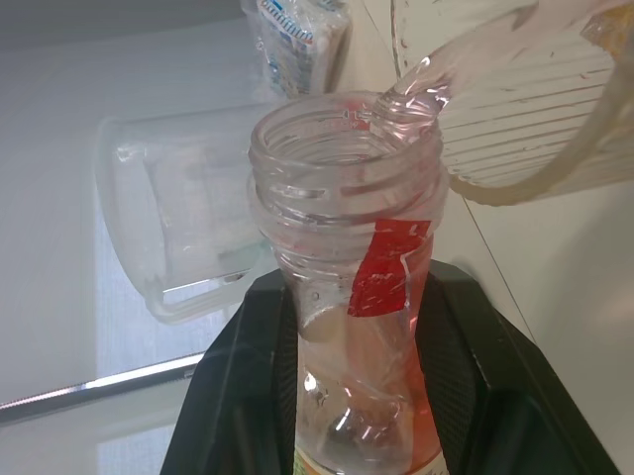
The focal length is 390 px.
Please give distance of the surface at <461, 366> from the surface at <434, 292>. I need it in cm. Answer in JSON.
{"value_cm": 1.5}
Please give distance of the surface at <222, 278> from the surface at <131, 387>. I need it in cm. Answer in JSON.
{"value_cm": 50.2}
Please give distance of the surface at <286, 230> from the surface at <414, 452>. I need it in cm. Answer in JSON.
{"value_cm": 6.6}
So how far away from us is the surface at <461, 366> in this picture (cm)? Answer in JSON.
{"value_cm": 6.3}
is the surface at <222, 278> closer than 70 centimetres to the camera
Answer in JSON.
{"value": true}
